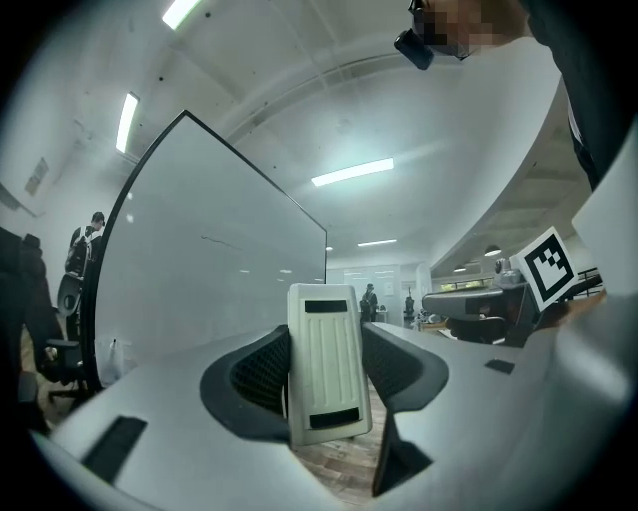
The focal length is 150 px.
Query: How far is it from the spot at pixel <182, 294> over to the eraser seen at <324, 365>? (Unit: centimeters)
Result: I'd say 54.2 cm.
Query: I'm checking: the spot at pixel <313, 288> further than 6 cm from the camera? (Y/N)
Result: Y
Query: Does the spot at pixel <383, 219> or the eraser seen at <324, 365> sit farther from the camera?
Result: That's the spot at pixel <383, 219>.
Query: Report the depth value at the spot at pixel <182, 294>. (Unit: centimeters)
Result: Maybe 38.4 cm.
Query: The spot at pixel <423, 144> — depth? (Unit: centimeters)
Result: 208.7 cm from the camera.
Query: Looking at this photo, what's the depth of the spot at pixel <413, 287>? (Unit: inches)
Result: Looks like 200.3 in.
